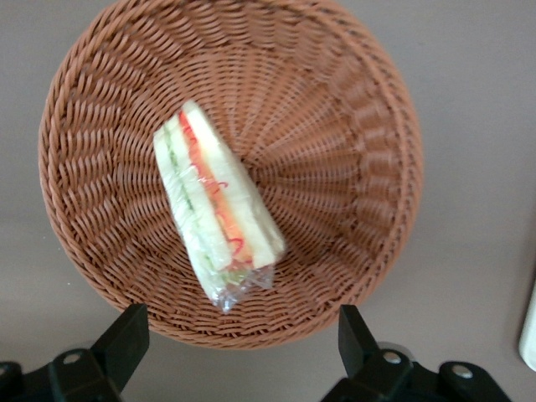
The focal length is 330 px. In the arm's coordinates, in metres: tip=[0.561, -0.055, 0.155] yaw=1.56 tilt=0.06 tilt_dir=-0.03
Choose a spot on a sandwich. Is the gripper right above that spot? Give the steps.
Sandwich: pixel (213, 210)
Spot straight below the gripper: (249, 281)
Gap right in the picture: about -0.023 m
Gap up in the picture: about 0.038 m
Picture right, in the arm's axes = (cos(yaw), sin(yaw)) = (cos(1.56), sin(1.56)) = (0.011, 1.000)
Picture up, in the arm's axes = (-sin(yaw), cos(yaw)) = (-1.000, 0.011)
Move = gap right * picture right + gap up * picture up = -0.023 * (0.011, 1.000) + 0.038 * (-1.000, 0.011) = (-0.038, -0.023) m
New position = tip + move = (0.561, -0.055) + (-0.038, -0.023) = (0.523, -0.078) m
Length of the move = sqrt((-0.038)^2 + (-0.023)^2) = 0.044 m
Lined up (within 0.02 m)? 0.044 >= 0.02, so no
